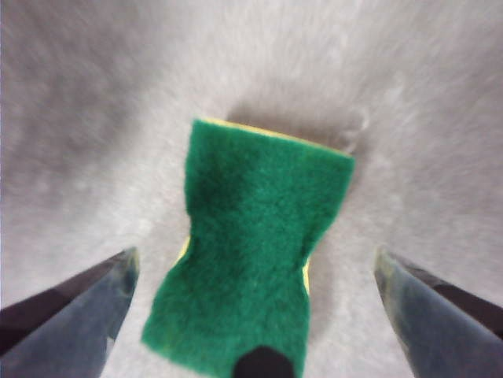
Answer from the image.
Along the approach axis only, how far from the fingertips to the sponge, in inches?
0.3 inches
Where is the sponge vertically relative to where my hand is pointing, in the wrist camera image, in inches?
up: 0.9 inches
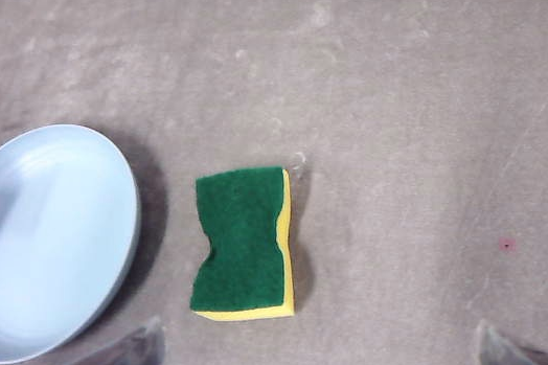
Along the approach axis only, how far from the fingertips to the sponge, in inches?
6.2 inches
